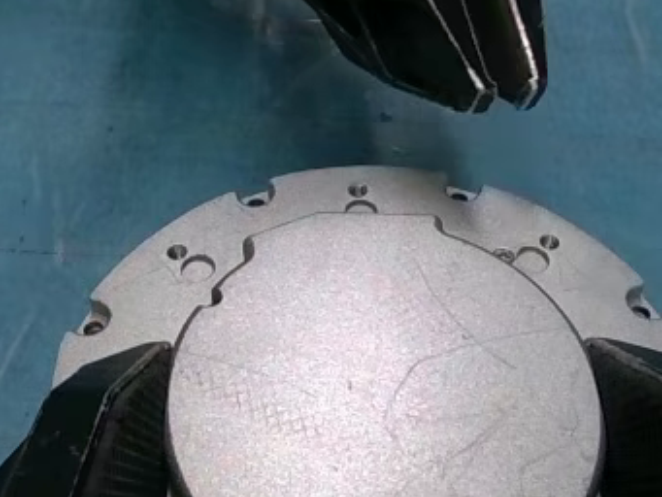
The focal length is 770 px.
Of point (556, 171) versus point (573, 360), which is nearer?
point (573, 360)

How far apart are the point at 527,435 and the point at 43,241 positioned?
0.360 feet

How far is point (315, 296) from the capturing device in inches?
3.87

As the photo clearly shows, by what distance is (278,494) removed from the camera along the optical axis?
0.263 ft

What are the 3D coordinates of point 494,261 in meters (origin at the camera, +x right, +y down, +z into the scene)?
(0.021, 0.002, 0.104)

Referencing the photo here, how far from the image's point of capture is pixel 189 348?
93 mm

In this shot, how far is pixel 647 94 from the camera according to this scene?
0.201 meters

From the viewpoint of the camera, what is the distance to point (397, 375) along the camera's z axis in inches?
3.57

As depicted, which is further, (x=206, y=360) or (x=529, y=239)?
(x=529, y=239)

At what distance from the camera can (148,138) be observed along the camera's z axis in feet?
0.578

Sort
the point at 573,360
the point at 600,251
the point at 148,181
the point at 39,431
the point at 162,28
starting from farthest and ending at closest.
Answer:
1. the point at 162,28
2. the point at 148,181
3. the point at 600,251
4. the point at 573,360
5. the point at 39,431

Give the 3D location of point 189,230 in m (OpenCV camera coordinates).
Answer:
(-0.021, -0.003, 0.116)

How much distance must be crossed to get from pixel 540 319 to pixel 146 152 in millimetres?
106

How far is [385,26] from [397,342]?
0.200 feet

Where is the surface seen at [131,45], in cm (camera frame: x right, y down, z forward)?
(-5.1, -5.1, 19.5)

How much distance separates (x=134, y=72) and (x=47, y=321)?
0.237ft

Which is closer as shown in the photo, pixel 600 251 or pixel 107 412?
pixel 107 412

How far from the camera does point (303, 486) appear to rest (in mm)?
81

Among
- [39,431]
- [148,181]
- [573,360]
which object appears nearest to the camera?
[39,431]

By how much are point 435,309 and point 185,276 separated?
0.036 meters

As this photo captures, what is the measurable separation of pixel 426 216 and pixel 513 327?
2.1 cm

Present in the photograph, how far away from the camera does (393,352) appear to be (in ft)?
0.304

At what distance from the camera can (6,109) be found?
178mm
